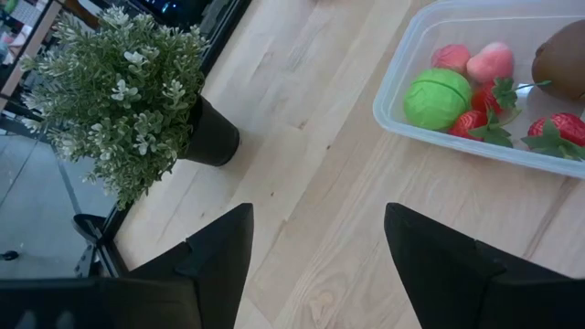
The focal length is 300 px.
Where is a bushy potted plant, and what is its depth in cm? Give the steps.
Location: (121, 106)
Endpoints: (47, 130), (200, 66)
Apparent size = √((200 - 47)² + (130 - 66)²) = 166 px
Real size ≈ 15.0 cm
Distance from the camera = focal length × real size / apparent size = 300 × 15.0 / 166 = 27.1 cm
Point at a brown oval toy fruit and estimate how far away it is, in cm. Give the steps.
Location: (559, 60)
Endpoints: (558, 32), (558, 97)
Apparent size = 97 - 32 = 65 px
Real size ≈ 4.2 cm
Distance from the camera = focal length × real size / apparent size = 300 × 4.2 / 65 = 19.4 cm
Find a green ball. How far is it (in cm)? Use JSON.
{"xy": [437, 99], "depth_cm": 23.0}
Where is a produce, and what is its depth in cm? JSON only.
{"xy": [490, 65], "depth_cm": 22.9}
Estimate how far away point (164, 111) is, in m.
0.290
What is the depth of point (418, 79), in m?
0.251
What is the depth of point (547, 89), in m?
0.200
